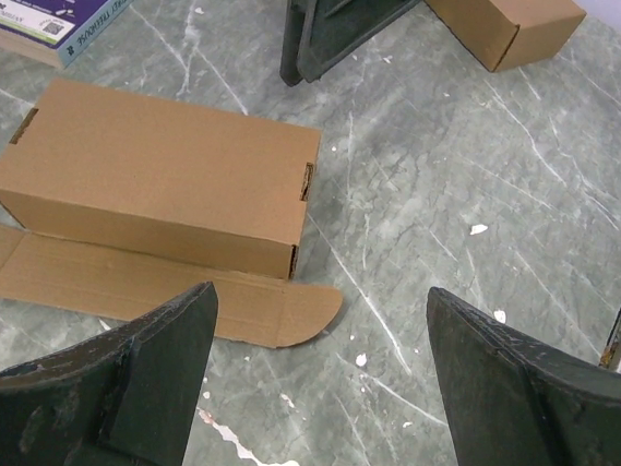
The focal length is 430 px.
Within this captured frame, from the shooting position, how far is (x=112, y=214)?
247 mm

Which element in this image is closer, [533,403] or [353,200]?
[533,403]

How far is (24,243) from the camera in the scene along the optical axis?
0.918 feet

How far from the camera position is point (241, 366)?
26.0 centimetres

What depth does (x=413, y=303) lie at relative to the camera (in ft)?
0.958

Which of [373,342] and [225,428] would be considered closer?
[225,428]

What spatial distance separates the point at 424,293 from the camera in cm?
29.7

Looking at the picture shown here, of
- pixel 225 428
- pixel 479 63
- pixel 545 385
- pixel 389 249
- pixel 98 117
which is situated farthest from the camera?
pixel 479 63

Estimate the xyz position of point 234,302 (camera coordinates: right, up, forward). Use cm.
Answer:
(-4.9, -4.5, 27.4)

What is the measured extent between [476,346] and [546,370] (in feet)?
0.081

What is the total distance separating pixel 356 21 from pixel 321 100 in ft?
0.421

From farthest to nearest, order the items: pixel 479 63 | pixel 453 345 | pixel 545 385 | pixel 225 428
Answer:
1. pixel 479 63
2. pixel 225 428
3. pixel 453 345
4. pixel 545 385

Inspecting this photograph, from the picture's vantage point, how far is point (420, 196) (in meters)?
0.338

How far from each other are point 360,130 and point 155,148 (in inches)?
6.82

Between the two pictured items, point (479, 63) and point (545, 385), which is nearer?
point (545, 385)

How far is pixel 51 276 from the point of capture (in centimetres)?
27.0

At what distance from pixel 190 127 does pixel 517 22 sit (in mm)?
313

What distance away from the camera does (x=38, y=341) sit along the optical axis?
255mm

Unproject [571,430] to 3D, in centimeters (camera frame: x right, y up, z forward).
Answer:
(4.0, -3.1, 6.4)

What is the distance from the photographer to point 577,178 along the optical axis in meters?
0.368

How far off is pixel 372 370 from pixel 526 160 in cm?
23.8

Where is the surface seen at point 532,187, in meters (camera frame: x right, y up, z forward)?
(0.189, 0.039, 0.357)

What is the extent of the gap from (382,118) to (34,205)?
270 mm
